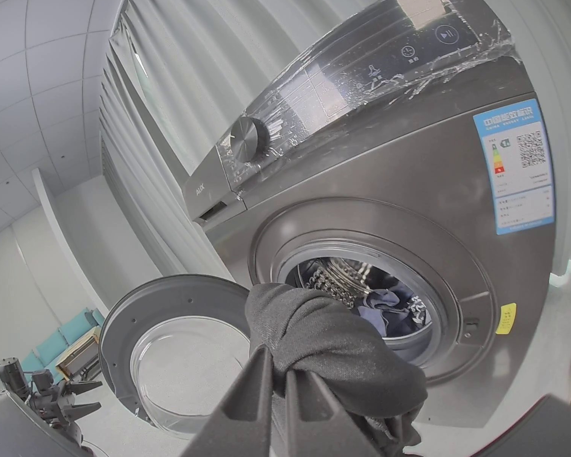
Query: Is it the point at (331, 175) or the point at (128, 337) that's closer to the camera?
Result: The point at (331, 175).
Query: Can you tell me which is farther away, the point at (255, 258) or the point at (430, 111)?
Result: The point at (255, 258).
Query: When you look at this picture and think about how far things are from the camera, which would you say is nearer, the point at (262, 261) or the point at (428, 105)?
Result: The point at (428, 105).
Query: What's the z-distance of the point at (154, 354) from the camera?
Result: 0.312 m.
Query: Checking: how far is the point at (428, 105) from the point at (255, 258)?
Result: 0.374 m.
